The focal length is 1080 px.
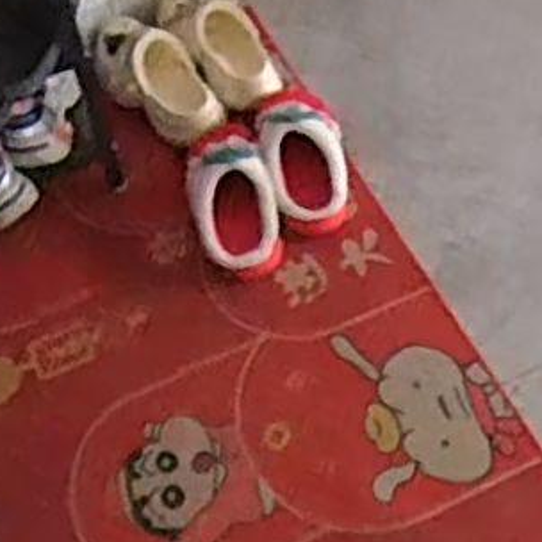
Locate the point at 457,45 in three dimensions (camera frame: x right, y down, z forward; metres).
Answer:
(0.290, -0.352, 1.672)

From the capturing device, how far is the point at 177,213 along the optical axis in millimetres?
1510

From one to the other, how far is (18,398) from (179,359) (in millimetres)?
203

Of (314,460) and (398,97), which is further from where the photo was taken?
(398,97)

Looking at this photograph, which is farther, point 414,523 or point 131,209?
point 131,209

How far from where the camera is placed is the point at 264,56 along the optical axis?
163.0 centimetres

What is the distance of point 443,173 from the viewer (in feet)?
4.987

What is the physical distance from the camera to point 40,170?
1.429 m

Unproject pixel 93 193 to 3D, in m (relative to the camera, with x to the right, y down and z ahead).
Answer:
(-0.236, -0.104, 1.470)

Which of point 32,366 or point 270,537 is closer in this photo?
point 270,537

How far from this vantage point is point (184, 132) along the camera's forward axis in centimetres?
155.4

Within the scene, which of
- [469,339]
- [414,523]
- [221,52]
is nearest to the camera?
[414,523]

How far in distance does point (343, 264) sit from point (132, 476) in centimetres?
39.4

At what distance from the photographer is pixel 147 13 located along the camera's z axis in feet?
5.457

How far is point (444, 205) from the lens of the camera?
4.733ft

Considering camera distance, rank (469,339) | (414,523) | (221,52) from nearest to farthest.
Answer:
(414,523)
(469,339)
(221,52)

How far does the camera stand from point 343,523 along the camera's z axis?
4.047 feet

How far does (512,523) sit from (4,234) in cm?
74.0

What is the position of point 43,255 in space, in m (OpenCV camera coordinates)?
(-0.295, -0.020, 1.435)

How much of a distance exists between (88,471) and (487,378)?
1.622ft

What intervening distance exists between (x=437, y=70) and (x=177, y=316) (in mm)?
576

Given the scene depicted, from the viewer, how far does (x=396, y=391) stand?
4.375 ft

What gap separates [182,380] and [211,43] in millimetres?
528
